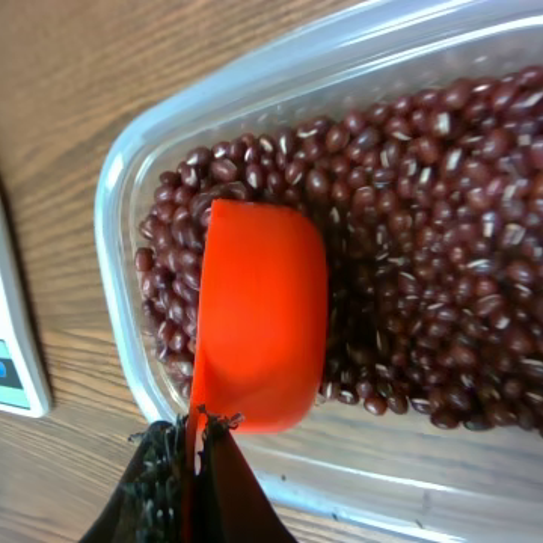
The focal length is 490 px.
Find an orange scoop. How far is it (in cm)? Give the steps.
Location: (263, 296)
Edge pixels: (253, 432), (272, 207)
Size in the image = sqrt((272 - 253)**2 + (432 - 207)**2) = 226 px
Real size ~ 5.6 cm
Distance = focal length * real size / size in the image = 490 * 5.6 / 226 = 12.1 cm
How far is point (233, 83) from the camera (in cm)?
11.9
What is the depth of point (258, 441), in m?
0.23
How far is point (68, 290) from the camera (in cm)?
31.2
